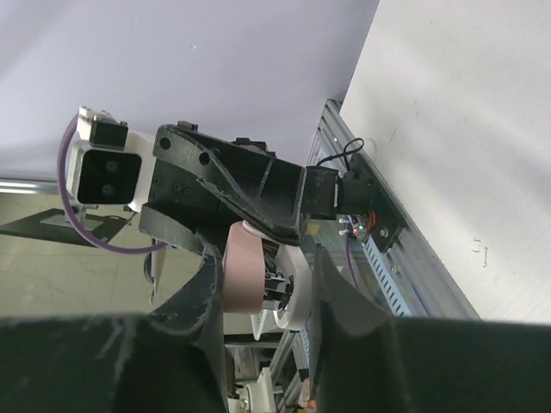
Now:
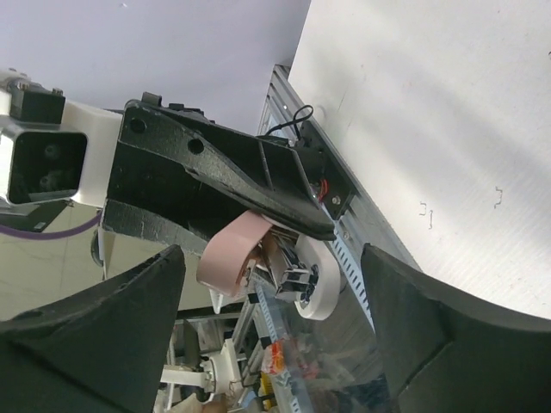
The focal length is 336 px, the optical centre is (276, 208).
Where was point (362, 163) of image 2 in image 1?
[413, 197]
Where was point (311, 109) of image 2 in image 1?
[361, 142]
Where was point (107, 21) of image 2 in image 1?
[177, 61]
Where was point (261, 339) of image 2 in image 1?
[299, 370]
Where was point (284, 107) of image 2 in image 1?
[334, 140]
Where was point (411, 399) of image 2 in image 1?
on the gripper
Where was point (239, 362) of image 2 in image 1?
[275, 395]
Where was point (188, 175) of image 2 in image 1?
moved
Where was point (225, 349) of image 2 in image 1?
[261, 378]
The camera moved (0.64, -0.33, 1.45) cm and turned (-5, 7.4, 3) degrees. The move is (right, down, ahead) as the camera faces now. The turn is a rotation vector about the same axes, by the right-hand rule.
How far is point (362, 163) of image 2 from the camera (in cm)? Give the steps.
Match in image 1: (413, 197)
Lens distortion: small
With the camera's turn undone = (413, 197) rotated by (5, -7.4, -3) degrees = (364, 163)
Disparity in x = 364 - 362 = 2 px, too small to triangulate
Depth ≈ 47.1 cm
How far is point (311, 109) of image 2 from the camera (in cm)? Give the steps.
Match in image 1: (361, 142)
Lens distortion: small
With the camera's turn undone = (361, 142) rotated by (5, -7.4, -3) degrees = (313, 110)
Disparity in x = 313 - 311 = 2 px, too small to triangulate
Depth ≈ 60.6 cm
